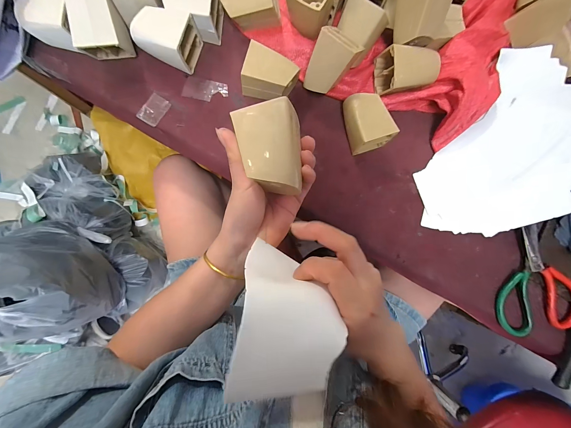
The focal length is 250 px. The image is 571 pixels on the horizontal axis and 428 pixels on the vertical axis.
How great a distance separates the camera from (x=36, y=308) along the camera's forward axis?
24.40 inches

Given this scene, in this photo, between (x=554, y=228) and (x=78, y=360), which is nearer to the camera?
(x=78, y=360)

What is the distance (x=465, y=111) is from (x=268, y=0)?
30.9 cm

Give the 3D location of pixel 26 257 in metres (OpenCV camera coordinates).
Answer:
(-0.648, 0.108, 0.619)

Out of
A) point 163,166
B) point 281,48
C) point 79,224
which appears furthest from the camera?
point 79,224

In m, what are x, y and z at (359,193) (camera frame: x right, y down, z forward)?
(0.118, -0.033, 0.394)

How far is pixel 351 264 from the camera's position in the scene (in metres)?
0.193

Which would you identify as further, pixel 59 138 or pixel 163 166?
pixel 59 138

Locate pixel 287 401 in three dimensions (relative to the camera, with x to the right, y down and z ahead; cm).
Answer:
(0.2, 16.7, 22.0)

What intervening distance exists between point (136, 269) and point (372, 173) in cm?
83.6

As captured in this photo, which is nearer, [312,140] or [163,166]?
[312,140]

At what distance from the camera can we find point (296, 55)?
14.91 inches

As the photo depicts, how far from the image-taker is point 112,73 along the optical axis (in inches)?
14.75

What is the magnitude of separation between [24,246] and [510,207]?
42.19 inches

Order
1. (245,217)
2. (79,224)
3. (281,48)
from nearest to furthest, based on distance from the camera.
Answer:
1. (245,217)
2. (281,48)
3. (79,224)

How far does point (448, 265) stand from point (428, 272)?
3.6cm

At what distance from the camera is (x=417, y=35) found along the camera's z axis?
1.084 feet

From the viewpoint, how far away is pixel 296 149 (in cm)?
22.6

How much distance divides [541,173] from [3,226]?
4.611 ft

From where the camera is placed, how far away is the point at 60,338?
30.79 inches

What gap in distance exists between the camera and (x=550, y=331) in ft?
1.304

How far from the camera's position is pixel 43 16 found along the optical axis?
33.7cm

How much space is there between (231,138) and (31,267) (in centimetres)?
72.1
